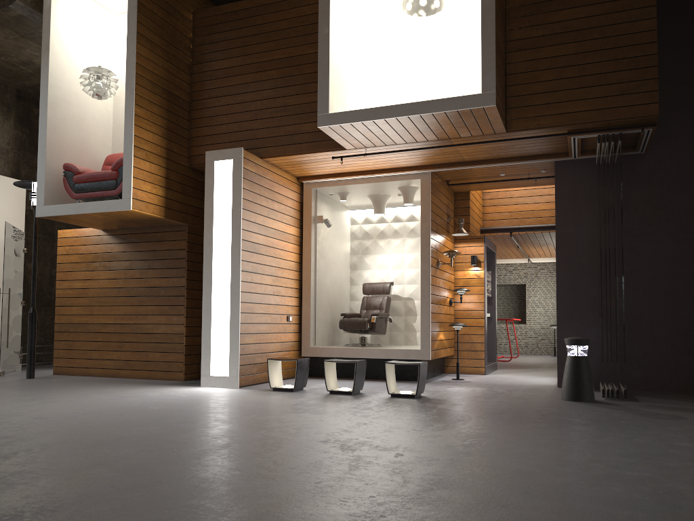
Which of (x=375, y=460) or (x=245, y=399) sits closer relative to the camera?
(x=375, y=460)

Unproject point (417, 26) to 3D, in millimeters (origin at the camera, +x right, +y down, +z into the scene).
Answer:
(980, -3654, 8304)

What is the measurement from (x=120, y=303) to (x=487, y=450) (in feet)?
21.9

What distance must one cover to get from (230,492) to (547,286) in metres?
15.5

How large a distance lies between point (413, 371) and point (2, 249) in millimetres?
6937

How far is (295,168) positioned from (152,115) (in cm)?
205

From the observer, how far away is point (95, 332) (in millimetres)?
9112

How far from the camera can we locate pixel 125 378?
8.82 meters

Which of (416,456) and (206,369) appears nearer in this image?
(416,456)

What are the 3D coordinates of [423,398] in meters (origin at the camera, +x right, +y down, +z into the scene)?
(0.85, 1.20, 6.66)

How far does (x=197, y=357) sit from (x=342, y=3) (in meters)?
5.14

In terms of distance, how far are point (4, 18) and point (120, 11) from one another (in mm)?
1619

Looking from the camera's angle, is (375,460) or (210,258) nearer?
(375,460)

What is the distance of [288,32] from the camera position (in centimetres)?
815

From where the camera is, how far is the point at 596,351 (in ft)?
25.7

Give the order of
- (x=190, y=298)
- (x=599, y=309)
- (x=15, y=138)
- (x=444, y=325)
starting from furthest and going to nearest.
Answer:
1. (x=15, y=138)
2. (x=444, y=325)
3. (x=190, y=298)
4. (x=599, y=309)

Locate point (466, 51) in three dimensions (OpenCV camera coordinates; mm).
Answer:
(1601, -3201, 8036)

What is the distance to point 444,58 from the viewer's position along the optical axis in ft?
26.7

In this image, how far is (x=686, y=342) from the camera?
7451 mm

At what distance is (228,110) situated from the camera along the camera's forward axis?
8.43 meters

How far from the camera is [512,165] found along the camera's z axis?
846cm

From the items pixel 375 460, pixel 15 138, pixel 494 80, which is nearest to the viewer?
pixel 375 460

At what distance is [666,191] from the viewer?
762 cm
